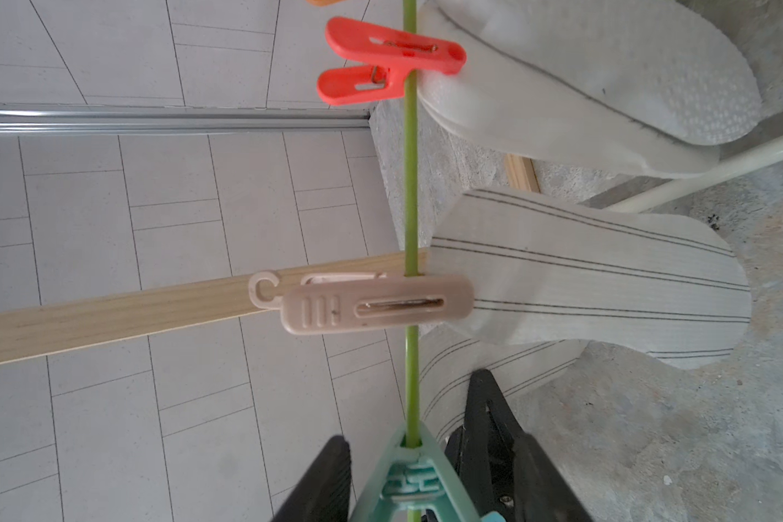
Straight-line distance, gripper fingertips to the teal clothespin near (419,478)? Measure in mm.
10
